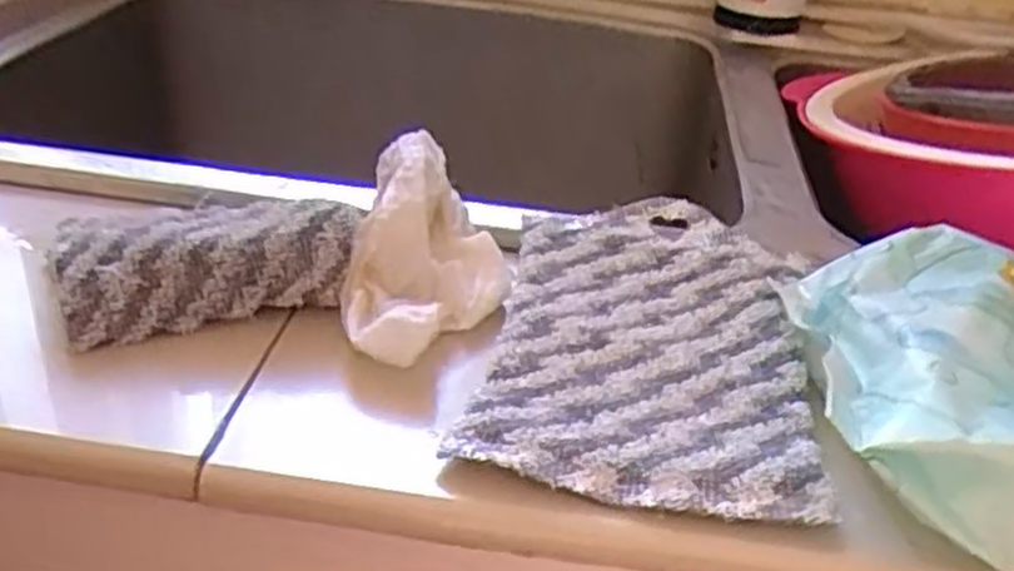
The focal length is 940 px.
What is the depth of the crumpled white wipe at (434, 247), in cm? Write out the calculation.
Edge pixels: (381, 152), (479, 323)
True size ≈ 5.8 cm
Size in pixels = √((479 - 381)² + (323 - 152)²) = 197 px
Depth = focal length · true size / size in pixels = 940 · 5.8 / 197 = 27.7 cm
